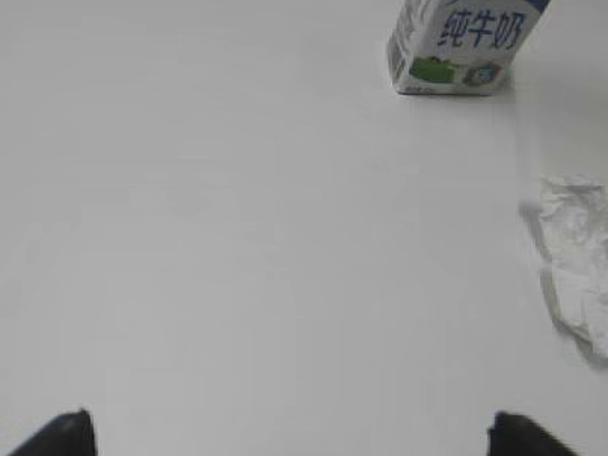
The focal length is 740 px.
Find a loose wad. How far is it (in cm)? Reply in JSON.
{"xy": [583, 261], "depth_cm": 39.6}
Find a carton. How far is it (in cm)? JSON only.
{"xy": [479, 17], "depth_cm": 40.6}
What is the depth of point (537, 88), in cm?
47.7
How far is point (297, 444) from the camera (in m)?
0.344
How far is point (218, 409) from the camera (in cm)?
34.6
